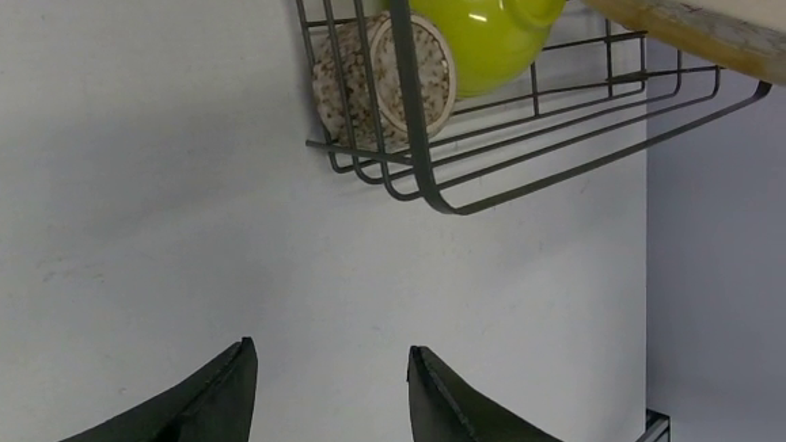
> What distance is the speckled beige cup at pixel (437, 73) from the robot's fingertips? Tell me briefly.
Looks like 186 mm.
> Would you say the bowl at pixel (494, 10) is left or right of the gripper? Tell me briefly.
Pretty sure it's right.
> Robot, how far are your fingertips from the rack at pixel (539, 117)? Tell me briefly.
Distance is 354 mm.
